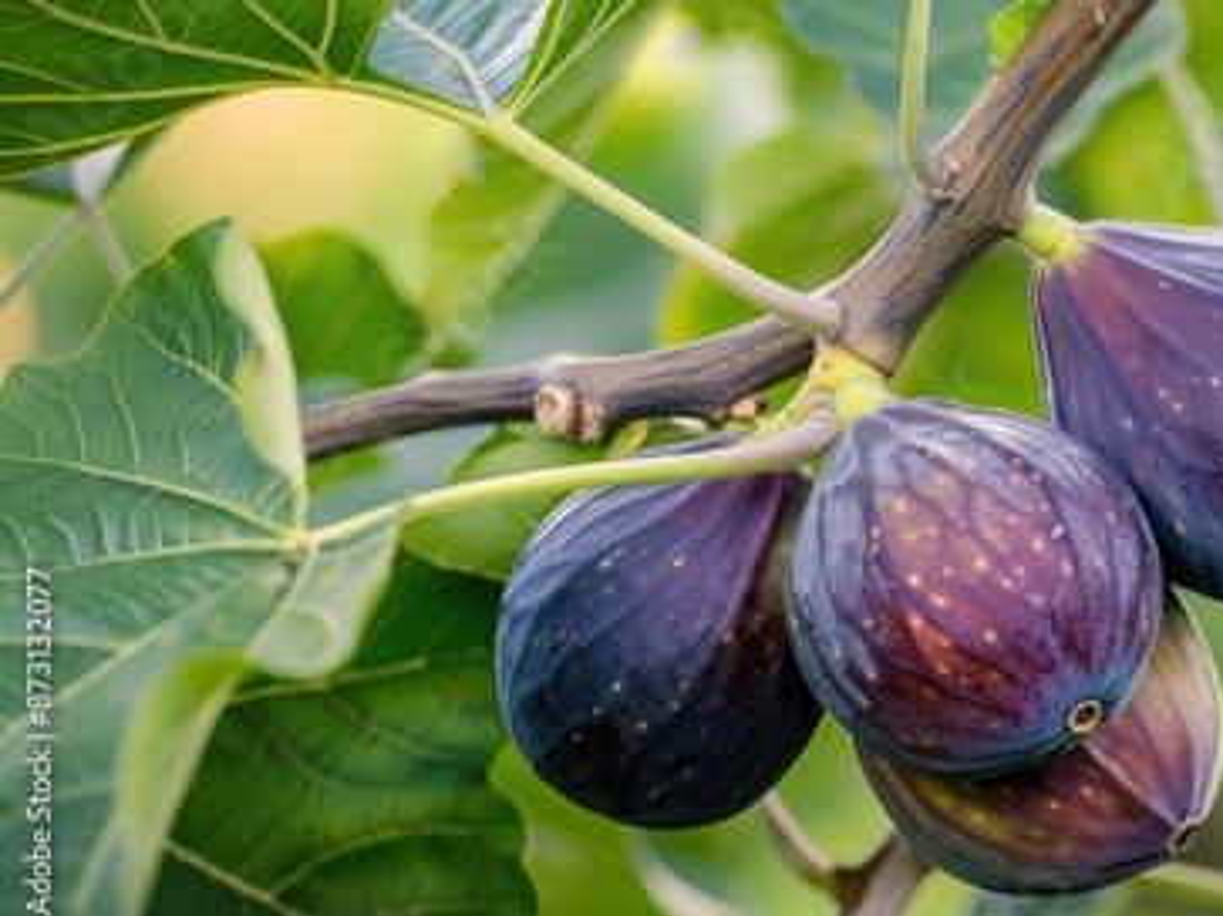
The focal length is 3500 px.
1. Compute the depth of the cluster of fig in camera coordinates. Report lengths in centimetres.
roughly 41.8 cm
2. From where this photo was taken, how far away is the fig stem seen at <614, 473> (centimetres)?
roughly 43.4 cm
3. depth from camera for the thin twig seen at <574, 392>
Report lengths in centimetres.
roughly 47.9 cm
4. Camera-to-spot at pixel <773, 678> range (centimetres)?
roughly 45.3 cm
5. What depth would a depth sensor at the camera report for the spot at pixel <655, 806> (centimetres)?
roughly 46.1 cm
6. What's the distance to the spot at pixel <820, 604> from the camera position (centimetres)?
roughly 42.6 cm
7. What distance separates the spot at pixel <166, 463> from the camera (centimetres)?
roughly 45.1 cm
